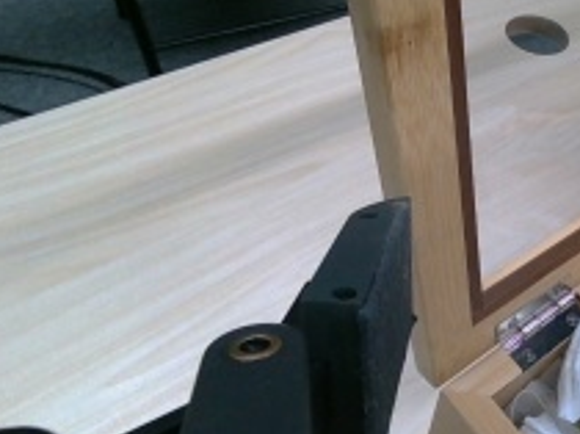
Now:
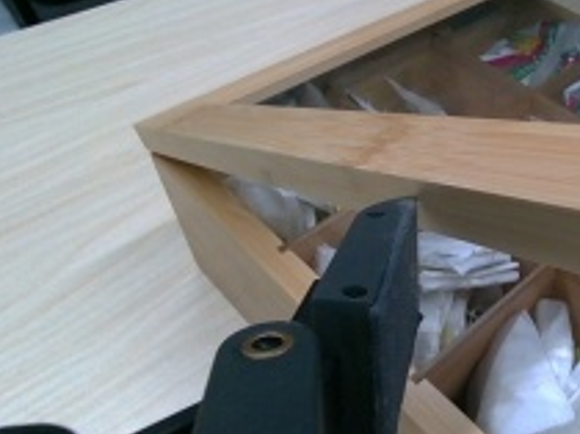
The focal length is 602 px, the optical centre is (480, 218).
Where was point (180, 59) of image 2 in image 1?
[364, 135]
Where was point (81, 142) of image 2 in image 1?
[271, 248]
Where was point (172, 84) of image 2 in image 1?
[360, 172]
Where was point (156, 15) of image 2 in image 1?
[327, 64]
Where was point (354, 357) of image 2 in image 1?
on the gripper
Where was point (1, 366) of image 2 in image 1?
out of view
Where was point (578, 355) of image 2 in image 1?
out of view
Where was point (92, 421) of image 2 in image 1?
out of view
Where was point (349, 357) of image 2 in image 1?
on the gripper
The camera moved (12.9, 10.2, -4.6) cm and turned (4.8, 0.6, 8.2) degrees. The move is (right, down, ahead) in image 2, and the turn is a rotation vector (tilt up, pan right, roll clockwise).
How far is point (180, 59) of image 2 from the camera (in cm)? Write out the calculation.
In image 1: (364, 135)
Lens distortion: small
Without the rotation = (364, 135) rotated by (-4.8, -0.6, -8.2) degrees = (351, 203)
Shift in x = 351 - 180 = 171 px
Pixels from centre = 351 - 480 = -129 px
Depth = (focal length * move right - pixels from centre * move ahead) / shift = (602 * 12.9 - (-129) * (-4.6)) / 171 = (7765.8 - 593.4) / 171 = 7172.4 / 171 = 41.9 cm
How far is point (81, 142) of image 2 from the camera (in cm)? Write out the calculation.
In image 1: (271, 248)
Lens distortion: small
Without the rotation = (271, 248) rotated by (-4.8, -0.6, -8.2) degrees = (272, 329)
Shift in x = 272 - 81 = 191 px
Pixels from centre = 272 - 480 = -208 px
Depth = (focal length * move right - pixels from centre * move ahead) / shift = (602 * 12.9 - (-208) * (-4.6)) / 191 = (7765.8 - 956.8) / 191 = 6809 / 191 = 35.6 cm
